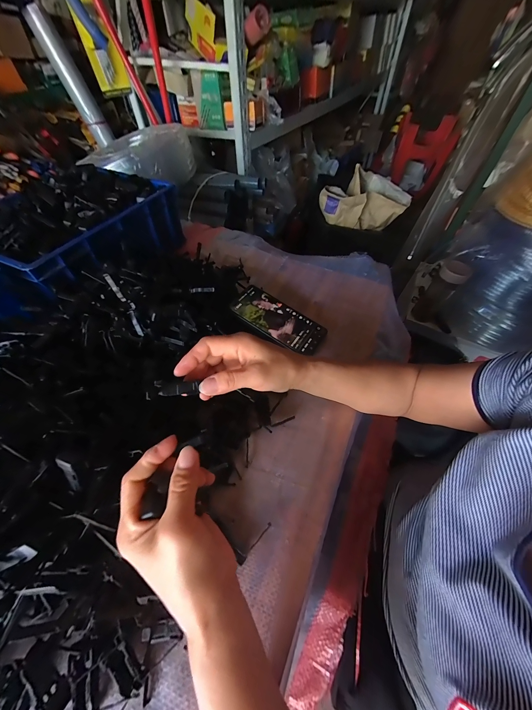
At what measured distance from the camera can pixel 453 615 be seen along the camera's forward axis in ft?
0.59

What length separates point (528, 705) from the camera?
134 millimetres

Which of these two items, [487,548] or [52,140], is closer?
[487,548]

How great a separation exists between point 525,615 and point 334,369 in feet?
0.69

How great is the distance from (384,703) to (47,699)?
1.042 feet

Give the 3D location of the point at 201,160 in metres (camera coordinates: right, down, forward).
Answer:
(-0.281, -0.849, 1.104)

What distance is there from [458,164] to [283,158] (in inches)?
25.83

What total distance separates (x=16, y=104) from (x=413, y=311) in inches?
92.24

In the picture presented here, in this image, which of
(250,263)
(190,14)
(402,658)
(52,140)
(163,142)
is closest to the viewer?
(402,658)

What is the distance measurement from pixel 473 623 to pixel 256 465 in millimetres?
216

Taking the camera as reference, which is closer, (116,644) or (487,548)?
(487,548)

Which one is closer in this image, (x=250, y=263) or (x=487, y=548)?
(x=487, y=548)

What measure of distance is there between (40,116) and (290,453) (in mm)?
2218

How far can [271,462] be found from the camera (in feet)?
1.04

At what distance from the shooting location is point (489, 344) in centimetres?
72.6

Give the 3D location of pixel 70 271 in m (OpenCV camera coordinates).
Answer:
(-0.311, -0.132, 0.401)

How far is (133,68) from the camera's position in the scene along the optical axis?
840mm

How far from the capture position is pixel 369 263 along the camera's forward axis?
56.8cm

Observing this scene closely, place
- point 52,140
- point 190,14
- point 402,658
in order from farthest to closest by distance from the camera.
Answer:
point 52,140, point 190,14, point 402,658

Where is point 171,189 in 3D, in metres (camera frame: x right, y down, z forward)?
(-0.193, -0.340, 0.519)

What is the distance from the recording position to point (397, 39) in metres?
1.52

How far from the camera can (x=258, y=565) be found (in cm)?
25.5

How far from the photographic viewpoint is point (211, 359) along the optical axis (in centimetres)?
27.4
